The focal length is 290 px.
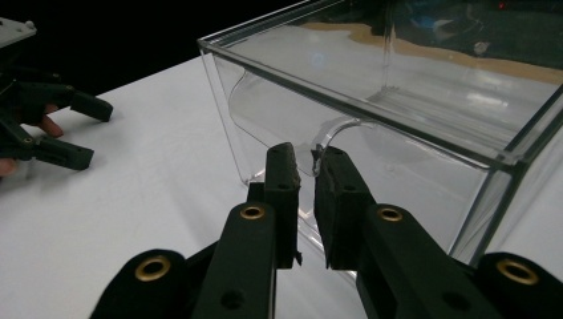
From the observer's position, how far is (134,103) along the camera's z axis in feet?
1.252

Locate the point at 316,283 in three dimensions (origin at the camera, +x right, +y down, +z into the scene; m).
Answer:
(0.020, 0.071, 0.165)

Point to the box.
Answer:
[400, 120]

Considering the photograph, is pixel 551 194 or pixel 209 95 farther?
pixel 209 95

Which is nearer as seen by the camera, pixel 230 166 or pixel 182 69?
pixel 230 166

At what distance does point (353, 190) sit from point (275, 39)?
144 mm

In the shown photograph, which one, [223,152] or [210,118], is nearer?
[223,152]

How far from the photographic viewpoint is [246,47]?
0.176 metres

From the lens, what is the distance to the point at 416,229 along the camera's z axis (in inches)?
2.55

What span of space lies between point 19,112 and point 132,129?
4.27 inches

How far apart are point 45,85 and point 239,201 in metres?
0.261

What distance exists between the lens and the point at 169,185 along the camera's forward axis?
24.8 cm

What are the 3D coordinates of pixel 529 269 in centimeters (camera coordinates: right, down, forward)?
(4.8, 2.1, 5.5)

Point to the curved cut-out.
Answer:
[332, 133]

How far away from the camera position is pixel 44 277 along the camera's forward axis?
194 millimetres

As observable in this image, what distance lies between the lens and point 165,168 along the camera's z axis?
267 millimetres

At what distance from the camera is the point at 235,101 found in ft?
0.549

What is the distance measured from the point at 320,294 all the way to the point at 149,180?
0.587ft

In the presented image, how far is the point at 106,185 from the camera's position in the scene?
25.9 cm
